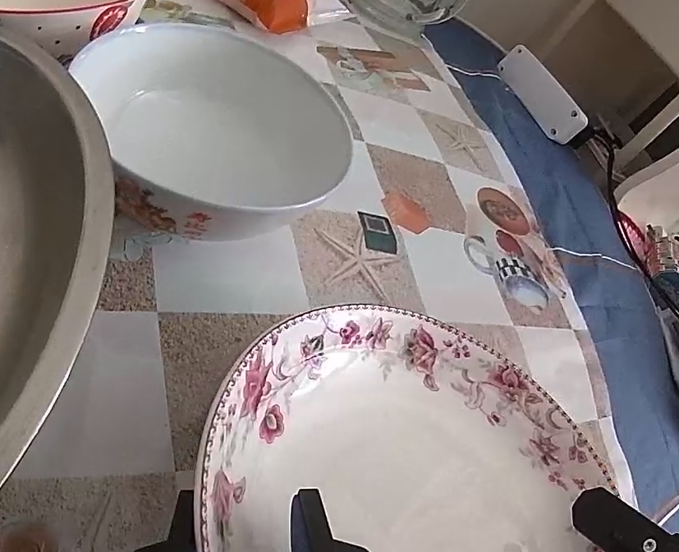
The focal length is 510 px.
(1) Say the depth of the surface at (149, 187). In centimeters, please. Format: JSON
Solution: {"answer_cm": 14.5}
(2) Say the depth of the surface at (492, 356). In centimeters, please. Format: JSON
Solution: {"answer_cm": 19.7}
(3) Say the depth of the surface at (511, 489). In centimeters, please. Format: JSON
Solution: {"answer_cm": 19.4}
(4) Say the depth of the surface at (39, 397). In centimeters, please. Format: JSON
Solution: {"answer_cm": 8.8}
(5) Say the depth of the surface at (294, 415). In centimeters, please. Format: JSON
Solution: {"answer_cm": 15.4}
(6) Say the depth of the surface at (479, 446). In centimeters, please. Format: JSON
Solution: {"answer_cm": 19.8}
